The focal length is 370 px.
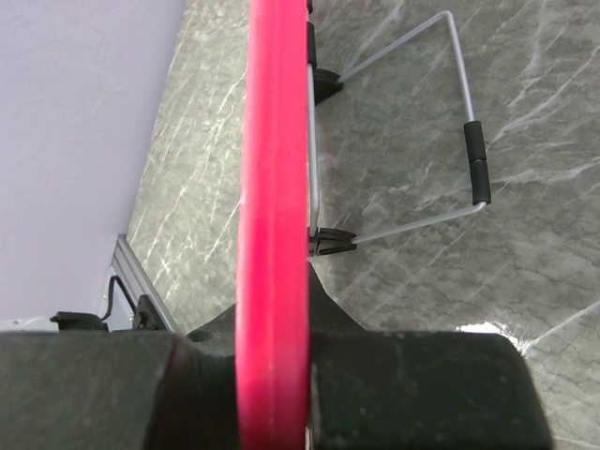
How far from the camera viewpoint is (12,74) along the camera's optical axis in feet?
1.811

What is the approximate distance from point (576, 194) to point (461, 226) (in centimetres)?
6.6

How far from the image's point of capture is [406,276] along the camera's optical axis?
0.273m

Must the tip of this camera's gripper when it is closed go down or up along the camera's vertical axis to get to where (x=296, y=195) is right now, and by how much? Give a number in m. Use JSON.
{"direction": "up", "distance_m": 0.022}

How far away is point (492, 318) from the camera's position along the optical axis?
0.227 meters

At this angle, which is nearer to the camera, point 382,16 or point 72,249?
point 382,16

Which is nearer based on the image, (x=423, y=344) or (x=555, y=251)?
(x=423, y=344)

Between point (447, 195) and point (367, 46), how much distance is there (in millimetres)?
157

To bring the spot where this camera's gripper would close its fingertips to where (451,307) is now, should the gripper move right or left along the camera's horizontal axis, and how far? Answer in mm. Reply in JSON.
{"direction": "right", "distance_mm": 102}

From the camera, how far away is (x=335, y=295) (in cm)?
32.2

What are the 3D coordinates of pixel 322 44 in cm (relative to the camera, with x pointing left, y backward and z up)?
(-1.5, -36.2, 17.7)

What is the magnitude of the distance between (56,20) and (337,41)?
0.482 m

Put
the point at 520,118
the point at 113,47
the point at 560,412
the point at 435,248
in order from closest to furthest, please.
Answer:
1. the point at 560,412
2. the point at 520,118
3. the point at 435,248
4. the point at 113,47

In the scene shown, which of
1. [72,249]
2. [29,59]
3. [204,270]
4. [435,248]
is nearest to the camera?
[435,248]

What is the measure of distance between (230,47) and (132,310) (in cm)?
47.7

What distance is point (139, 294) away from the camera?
0.644m

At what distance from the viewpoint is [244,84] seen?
46.3cm

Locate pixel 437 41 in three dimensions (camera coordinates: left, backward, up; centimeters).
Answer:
(-9.7, -27.2, 13.5)

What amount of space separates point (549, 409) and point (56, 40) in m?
0.746

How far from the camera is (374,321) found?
0.950 ft

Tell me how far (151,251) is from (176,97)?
26.4cm

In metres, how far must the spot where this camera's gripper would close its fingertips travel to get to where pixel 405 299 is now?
0.150

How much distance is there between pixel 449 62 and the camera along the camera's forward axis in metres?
0.263

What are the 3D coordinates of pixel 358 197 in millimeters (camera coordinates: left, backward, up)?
(-43, -313, 22)

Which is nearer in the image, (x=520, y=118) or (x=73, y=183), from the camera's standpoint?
(x=520, y=118)

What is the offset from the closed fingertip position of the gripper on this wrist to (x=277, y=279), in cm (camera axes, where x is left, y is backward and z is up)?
(-0.1, 10.1, 1.1)

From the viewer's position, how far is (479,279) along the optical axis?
0.769 ft
